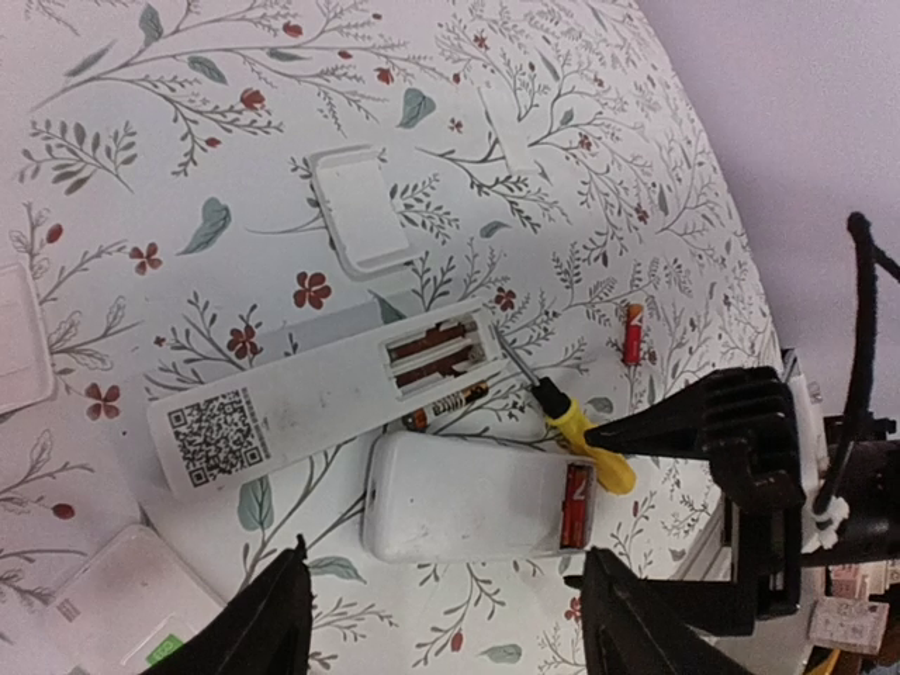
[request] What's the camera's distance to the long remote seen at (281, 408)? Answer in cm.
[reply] 15.4 centimeters.
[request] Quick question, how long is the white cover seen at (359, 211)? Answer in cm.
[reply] 5.9 centimeters.
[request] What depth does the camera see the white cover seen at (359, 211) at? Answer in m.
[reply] 0.207 meters.
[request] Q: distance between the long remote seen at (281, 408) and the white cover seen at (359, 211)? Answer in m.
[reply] 0.097 meters.
